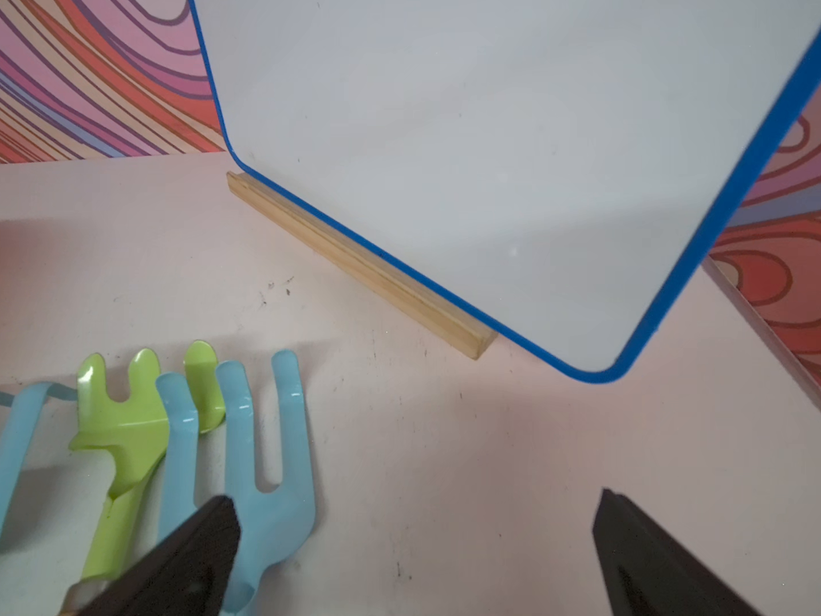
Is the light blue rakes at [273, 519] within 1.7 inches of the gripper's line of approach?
no

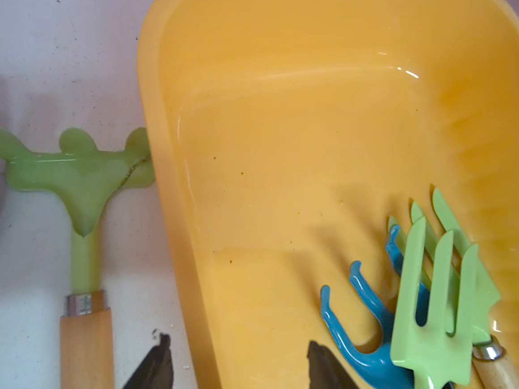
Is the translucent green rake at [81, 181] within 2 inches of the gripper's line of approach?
no

